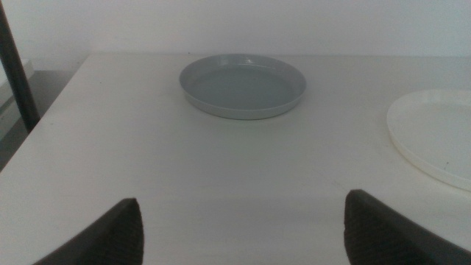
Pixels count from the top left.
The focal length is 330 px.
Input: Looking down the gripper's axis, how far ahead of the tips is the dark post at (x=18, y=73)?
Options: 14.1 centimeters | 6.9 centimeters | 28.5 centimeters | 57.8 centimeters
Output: 28.5 centimeters
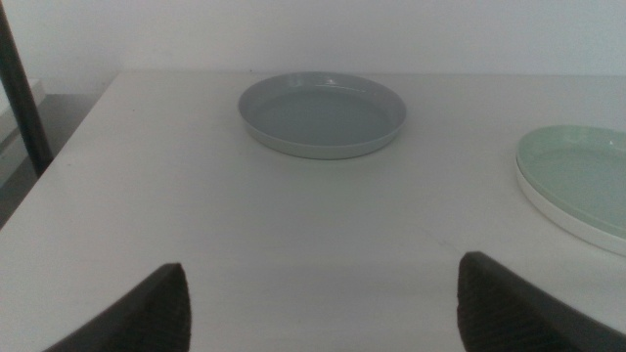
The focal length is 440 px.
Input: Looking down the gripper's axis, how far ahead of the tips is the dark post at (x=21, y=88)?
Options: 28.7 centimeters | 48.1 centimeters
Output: 28.7 centimeters
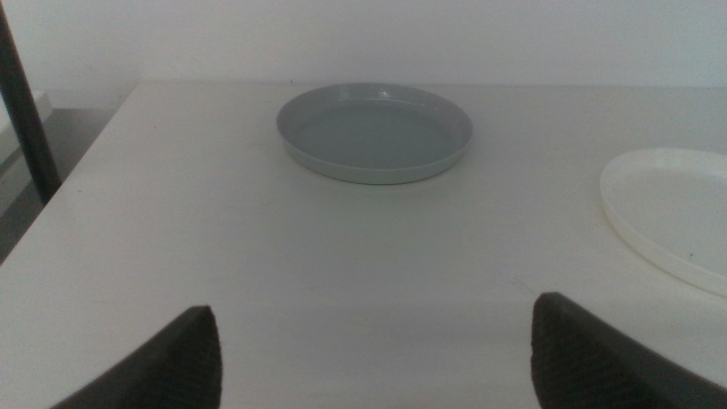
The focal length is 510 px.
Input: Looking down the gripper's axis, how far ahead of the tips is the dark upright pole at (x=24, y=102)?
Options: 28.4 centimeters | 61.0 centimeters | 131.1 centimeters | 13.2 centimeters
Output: 28.4 centimeters
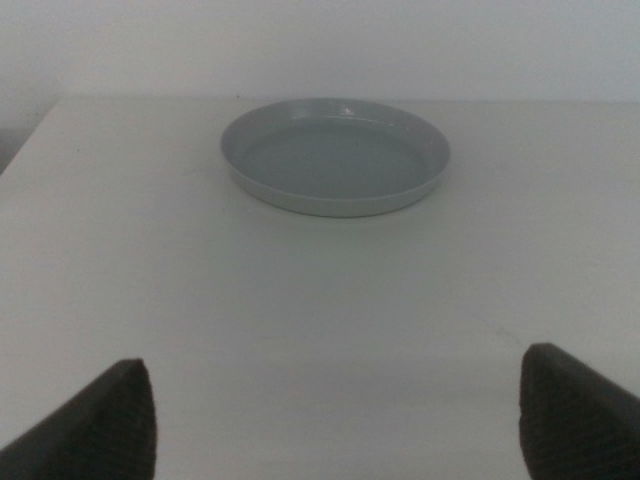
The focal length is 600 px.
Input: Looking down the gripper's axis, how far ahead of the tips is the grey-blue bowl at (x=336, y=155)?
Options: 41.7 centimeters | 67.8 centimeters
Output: 41.7 centimeters
